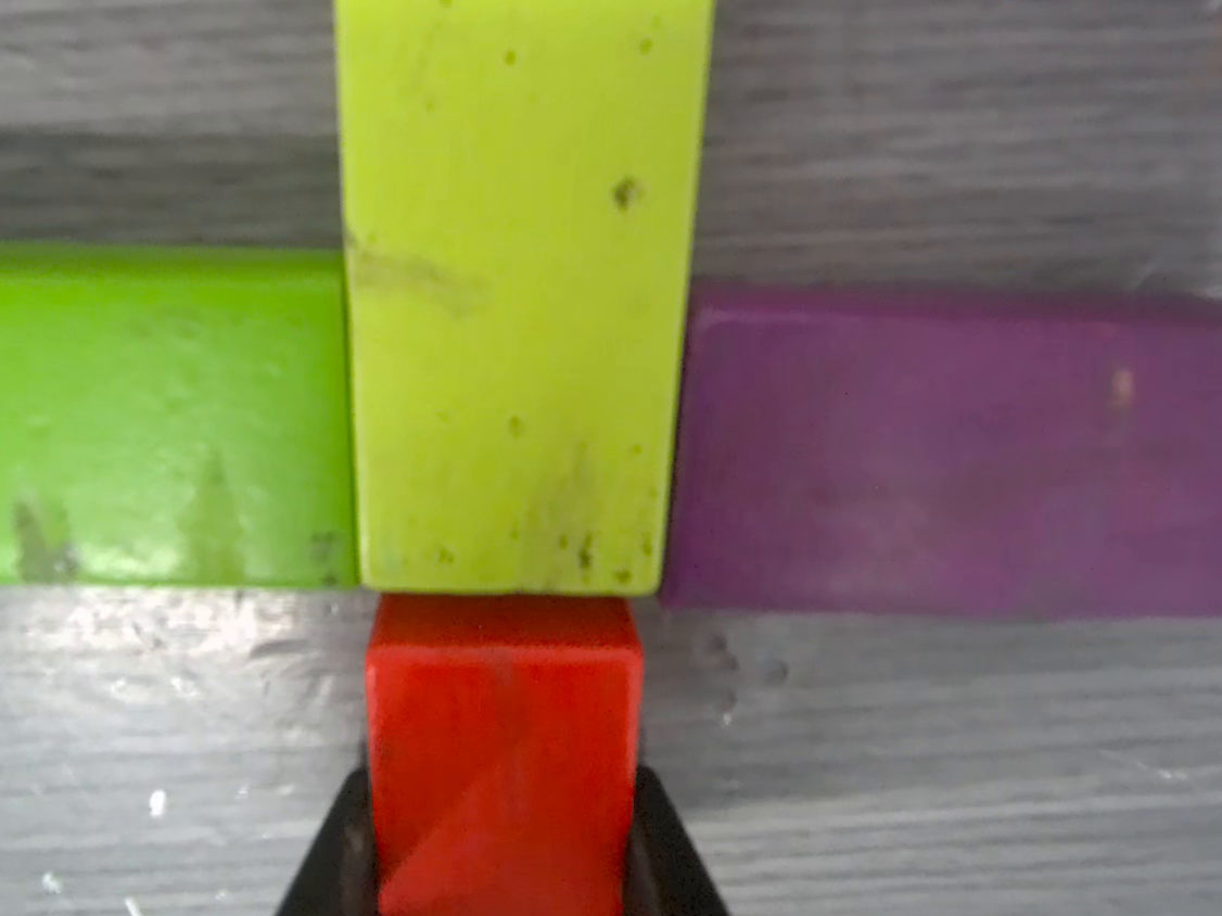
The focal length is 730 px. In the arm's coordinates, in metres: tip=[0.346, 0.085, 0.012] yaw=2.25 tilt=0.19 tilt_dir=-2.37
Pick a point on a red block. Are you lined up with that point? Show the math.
Red block: pixel (505, 711)
Where the gripper would land: (517, 803)
Gap right in the image ~ -0.001 m
Gap up in the image ~ 0.026 m
Image right, in the arm's axes = (cos(yaw), sin(yaw)) = (cos(2.25), sin(2.25)) = (-0.628, 0.778)
Image up, in the arm's axes = (-sin(yaw), cos(yaw)) = (-0.778, -0.628)
Move = gap right * image right + gap up * image up = -0.001 * (-0.628, 0.778) + 0.026 * (-0.778, -0.628) = (-0.020, -0.017) m
Goal = tip + move = (0.346, 0.085) + (-0.020, -0.017) = (0.326, 0.068) m
Distance to move = sqrt((-0.020)**2 + (-0.017)**2) = 0.026 m
Lined up (within 0.02 m)? 0.026 >= 0.02, so no
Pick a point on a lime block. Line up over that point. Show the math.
Lime block: pixel (521, 204)
Where the gripper would land: (517, 803)
Gap right in the image ~ 0.000 m
Gap up in the image ~ 0.072 m
Image right, in the arm's axes = (cos(yaw), sin(yaw)) = (cos(2.25), sin(2.25)) = (-0.628, 0.778)
Image up, in the arm's axes = (-sin(yaw), cos(yaw)) = (-0.778, -0.628)
Move = gap right * image right + gap up * image up = 0.000 * (-0.628, 0.778) + 0.072 * (-0.778, -0.628) = (-0.056, -0.045) m
Goal = tip + move = (0.346, 0.085) + (-0.056, -0.045) = (0.290, 0.040) m
Distance to move = sqrt((-0.056)**2 + (-0.045)**2) = 0.072 m
Already lined up (within 0.02 m)? 0.072 >= 0.02, so no
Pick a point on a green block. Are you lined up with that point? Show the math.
Green block: pixel (13, 418)
Where the gripper would land: (517, 803)
Gap right in the image ~ -0.045 m
Gap up in the image ~ 0.054 m
Image right, in the arm's axes = (cos(yaw), sin(yaw)) = (cos(2.25), sin(2.25)) = (-0.628, 0.778)
Image up, in the arm's axes = (-sin(yaw), cos(yaw)) = (-0.778, -0.628)
Move = gap right * image right + gap up * image up = -0.045 * (-0.628, 0.778) + 0.054 * (-0.778, -0.628) = (-0.014, -0.069) m
Goal = tip + move = (0.346, 0.085) + (-0.014, -0.069) = (0.332, 0.016) m
Distance to move = sqrt((-0.014)**2 + (-0.069)**2) = 0.070 m
Lined up (within 0.02 m)? 0.070 >= 0.02, so no
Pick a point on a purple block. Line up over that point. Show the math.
Purple block: pixel (993, 465)
Where the gripper would land: (517, 803)
Gap right in the image ~ 0.044 m
Gap up in the image ~ 0.051 m
Image right, in the arm's axes = (cos(yaw), sin(yaw)) = (cos(2.25), sin(2.25)) = (-0.628, 0.778)
Image up, in the arm's axes = (-sin(yaw), cos(yaw)) = (-0.778, -0.628)
Move = gap right * image right + gap up * image up = 0.044 * (-0.628, 0.778) + 0.051 * (-0.778, -0.628) = (-0.067, 0.002) m
Goal = tip + move = (0.346, 0.085) + (-0.067, 0.002) = (0.279, 0.087) m
Distance to move = sqrt((-0.067)**2 + 0.002**2) = 0.067 m
Already lined up (within 0.02 m)? 0.067 >= 0.02, so no
